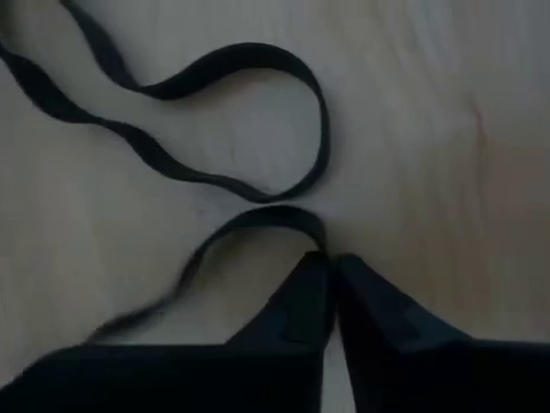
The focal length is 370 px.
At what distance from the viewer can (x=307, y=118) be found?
4.18 inches

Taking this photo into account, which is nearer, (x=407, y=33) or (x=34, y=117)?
(x=407, y=33)

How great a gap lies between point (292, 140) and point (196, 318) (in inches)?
2.54

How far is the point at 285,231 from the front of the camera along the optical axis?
0.11m

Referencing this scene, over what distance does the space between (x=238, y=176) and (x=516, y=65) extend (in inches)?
3.12

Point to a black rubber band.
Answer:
(254, 224)

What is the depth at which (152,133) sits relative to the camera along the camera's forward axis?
0.12 meters

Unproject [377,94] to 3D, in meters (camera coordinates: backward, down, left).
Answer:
(-0.100, -0.030, -0.028)

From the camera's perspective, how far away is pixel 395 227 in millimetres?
101

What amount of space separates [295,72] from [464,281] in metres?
0.07

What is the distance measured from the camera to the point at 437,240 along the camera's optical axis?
9.7cm

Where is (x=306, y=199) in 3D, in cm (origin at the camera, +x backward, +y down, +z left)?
(-10.8, -0.2, -0.9)

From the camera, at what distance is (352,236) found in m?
0.10

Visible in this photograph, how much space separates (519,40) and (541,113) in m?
0.02

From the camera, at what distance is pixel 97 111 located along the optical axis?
128mm

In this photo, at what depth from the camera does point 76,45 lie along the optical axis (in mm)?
129

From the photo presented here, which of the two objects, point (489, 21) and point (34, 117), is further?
point (34, 117)
